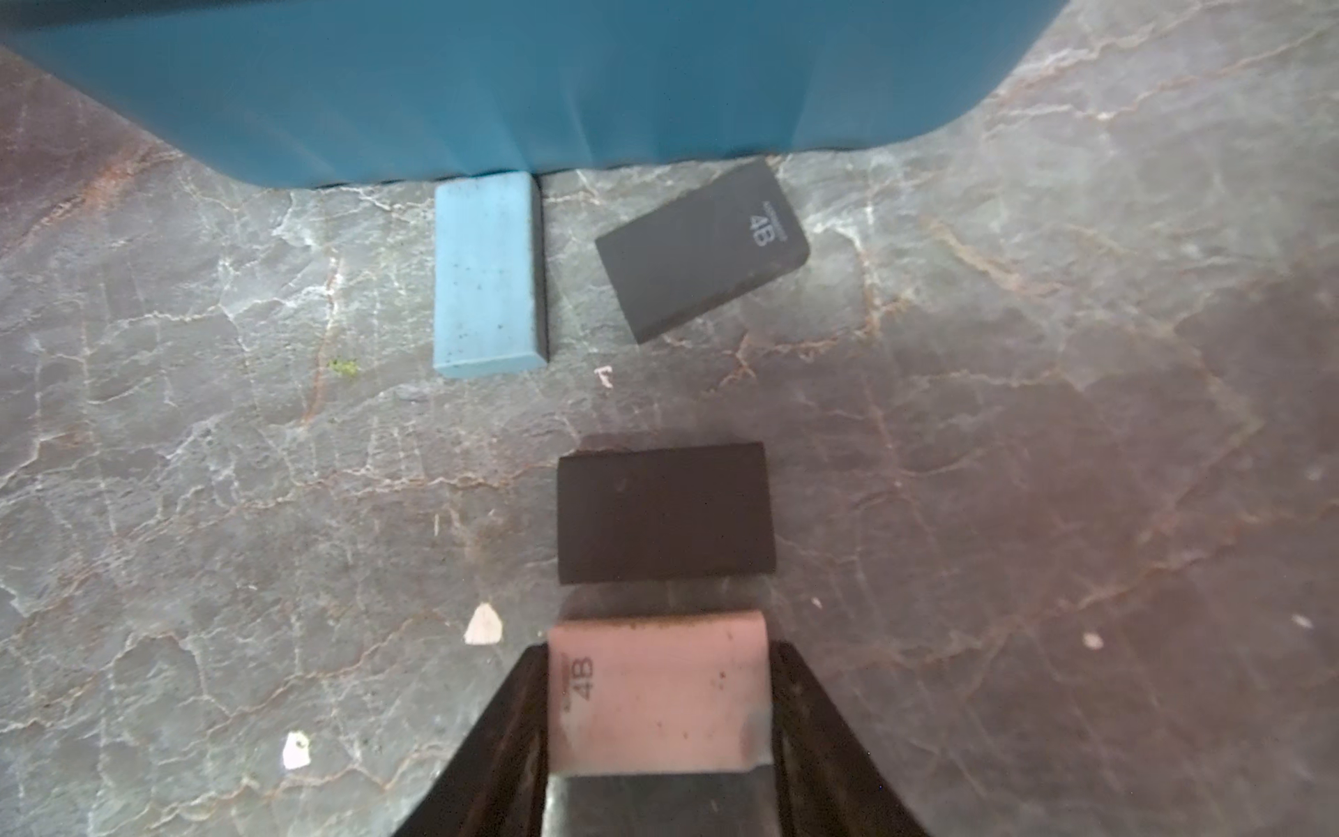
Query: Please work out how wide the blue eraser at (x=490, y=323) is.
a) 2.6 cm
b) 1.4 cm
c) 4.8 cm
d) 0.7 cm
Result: a
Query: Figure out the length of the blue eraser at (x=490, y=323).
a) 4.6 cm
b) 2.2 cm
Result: a
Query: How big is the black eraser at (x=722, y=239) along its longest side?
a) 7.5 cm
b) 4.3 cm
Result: b
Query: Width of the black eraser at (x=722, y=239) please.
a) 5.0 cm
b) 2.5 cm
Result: b
